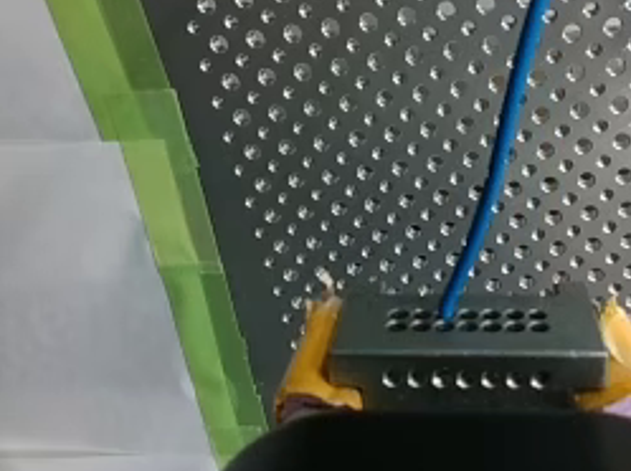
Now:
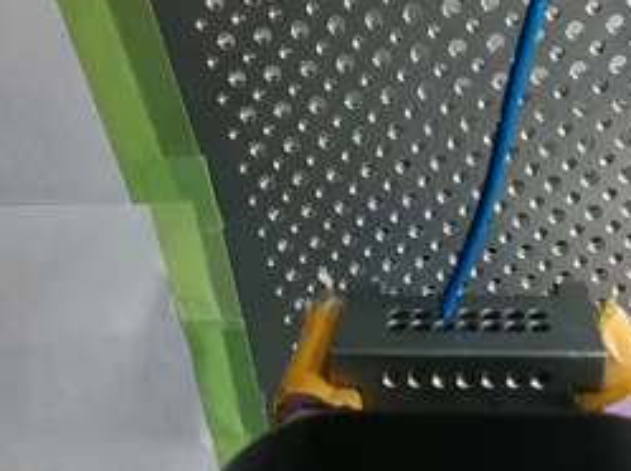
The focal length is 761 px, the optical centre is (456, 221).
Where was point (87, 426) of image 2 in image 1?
[63, 377]
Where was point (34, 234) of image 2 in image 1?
out of view
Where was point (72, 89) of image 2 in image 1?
[32, 18]
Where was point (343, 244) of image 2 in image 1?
[323, 182]
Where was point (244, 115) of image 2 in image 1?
[216, 44]
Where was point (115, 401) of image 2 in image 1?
[91, 350]
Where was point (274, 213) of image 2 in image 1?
[251, 151]
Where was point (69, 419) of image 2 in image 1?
[45, 369]
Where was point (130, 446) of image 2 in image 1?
[109, 397]
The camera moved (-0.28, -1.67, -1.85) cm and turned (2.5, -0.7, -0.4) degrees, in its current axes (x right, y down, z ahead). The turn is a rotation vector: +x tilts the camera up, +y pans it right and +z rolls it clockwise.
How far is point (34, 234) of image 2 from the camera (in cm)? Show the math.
In image 1: out of view, so can't triangulate
Depth ≈ 46.7 cm
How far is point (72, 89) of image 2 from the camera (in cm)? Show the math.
In image 1: (32, 18)
Lens distortion: small
Corrected for the turn = (32, 18) rotated by (-2.5, 0.7, 0.4) degrees = (50, 52)
Disparity in y = 52 - 89 = -37 px
Pixels from centre = 52 - 221 = -169 px
Depth = (focal length · move down - pixels from centre · move ahead) / disparity = (761 · (-1.67) - (-169) · (-1.85)) / (-37) = (-1270.87 - 312.65) / (-37) = -1583.52 / (-37) = 42.8 cm
